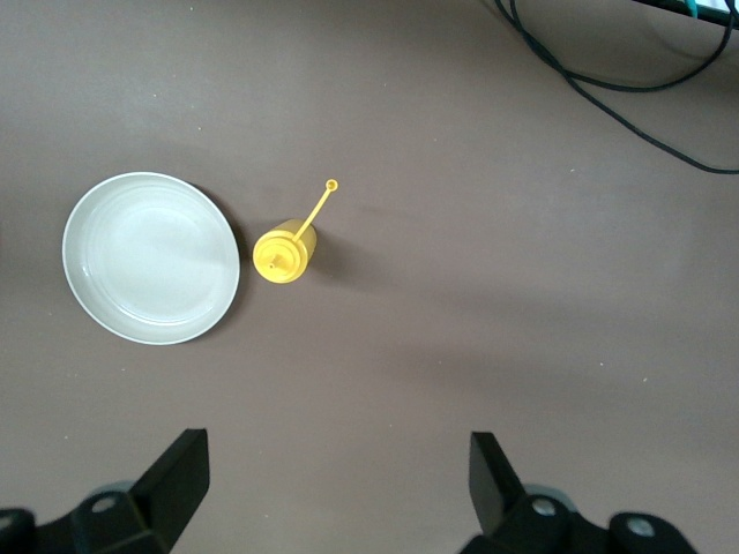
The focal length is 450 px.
- left or right for the yellow squeeze bottle
= left
- gripper cam: up or down to line up with the yellow squeeze bottle?
= up
- In the approach direction, what's the distance between the fingertips and the yellow squeeze bottle (millimeters)?
= 226
